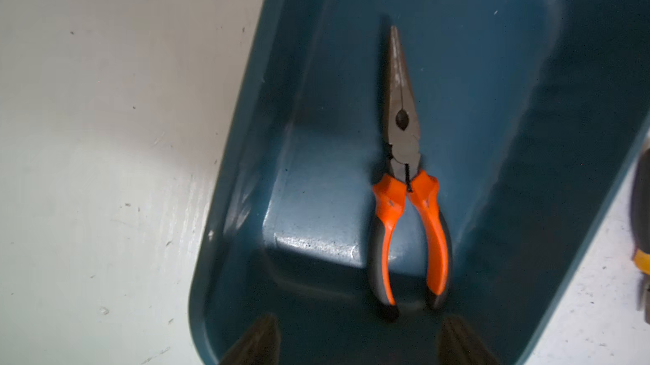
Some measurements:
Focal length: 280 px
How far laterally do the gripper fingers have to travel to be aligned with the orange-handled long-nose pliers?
It comes to 2.7cm right.
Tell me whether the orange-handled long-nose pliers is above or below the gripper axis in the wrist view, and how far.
1.1cm up in the tool frame.
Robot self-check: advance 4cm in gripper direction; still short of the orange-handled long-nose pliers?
Yes.
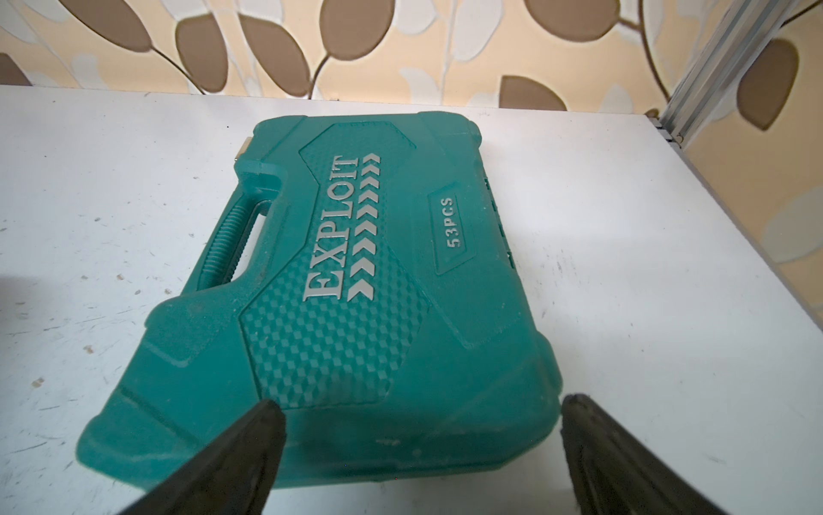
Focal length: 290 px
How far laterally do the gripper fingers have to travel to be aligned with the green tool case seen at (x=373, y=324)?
It comes to 2.6cm left.
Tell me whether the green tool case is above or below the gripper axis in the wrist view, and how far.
0.1cm up in the tool frame.
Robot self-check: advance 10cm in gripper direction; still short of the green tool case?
No.
